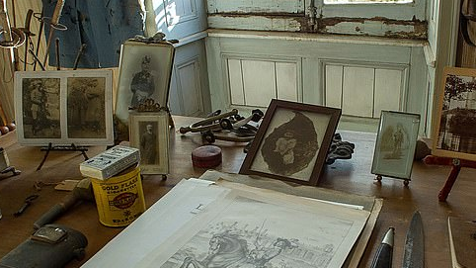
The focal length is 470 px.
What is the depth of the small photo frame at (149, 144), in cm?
111.9
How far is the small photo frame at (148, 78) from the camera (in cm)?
126.0
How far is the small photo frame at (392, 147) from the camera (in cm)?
104.7
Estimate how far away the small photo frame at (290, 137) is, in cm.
106.1
